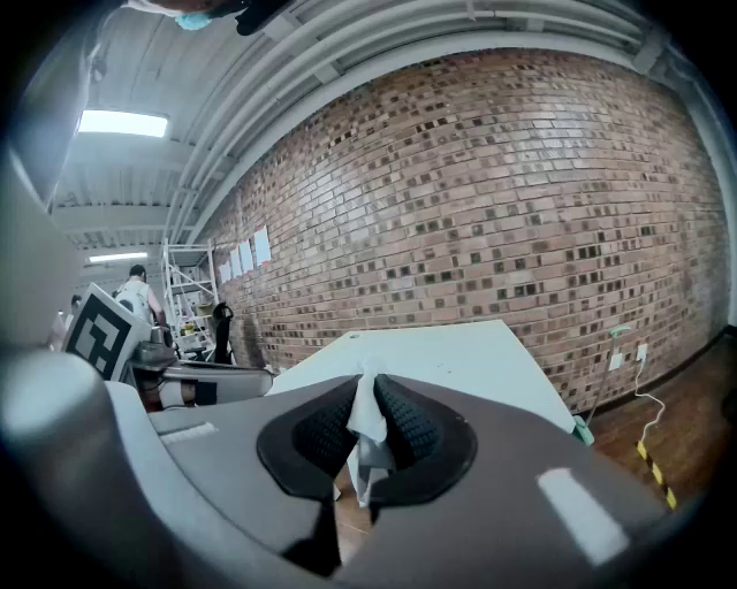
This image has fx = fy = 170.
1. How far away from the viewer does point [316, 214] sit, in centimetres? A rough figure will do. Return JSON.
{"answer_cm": 103}
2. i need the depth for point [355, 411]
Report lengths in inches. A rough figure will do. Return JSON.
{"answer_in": 3}
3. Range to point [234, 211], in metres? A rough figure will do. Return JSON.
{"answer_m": 1.52}
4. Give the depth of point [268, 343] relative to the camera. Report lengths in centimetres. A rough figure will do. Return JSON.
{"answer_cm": 146}
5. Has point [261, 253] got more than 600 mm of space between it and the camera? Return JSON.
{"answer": true}
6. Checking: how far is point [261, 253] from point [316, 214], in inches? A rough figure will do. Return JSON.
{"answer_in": 27}
